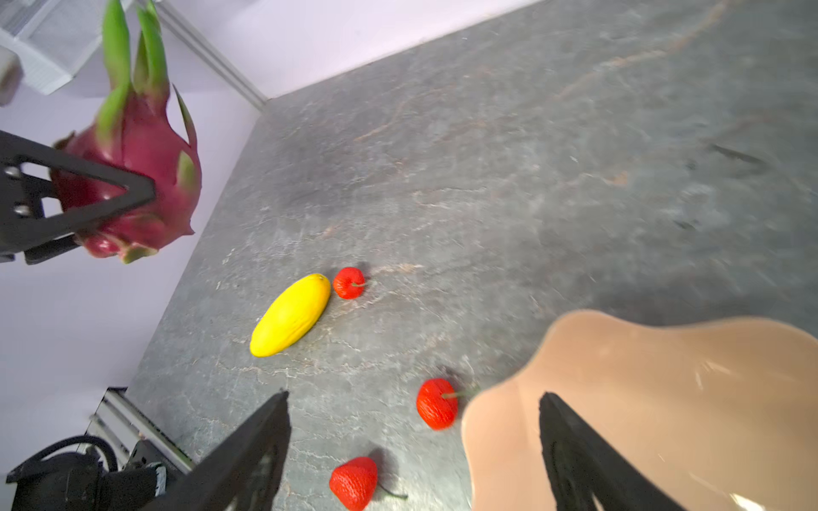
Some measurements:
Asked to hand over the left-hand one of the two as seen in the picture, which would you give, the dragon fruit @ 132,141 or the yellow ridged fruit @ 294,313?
The dragon fruit

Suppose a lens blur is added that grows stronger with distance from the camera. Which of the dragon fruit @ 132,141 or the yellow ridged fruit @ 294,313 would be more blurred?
The yellow ridged fruit

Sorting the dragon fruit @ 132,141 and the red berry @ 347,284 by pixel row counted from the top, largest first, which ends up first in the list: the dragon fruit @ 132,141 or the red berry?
The red berry

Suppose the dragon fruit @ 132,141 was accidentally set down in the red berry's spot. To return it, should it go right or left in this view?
Left

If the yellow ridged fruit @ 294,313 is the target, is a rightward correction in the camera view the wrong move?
Yes

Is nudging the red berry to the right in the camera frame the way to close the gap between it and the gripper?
Yes

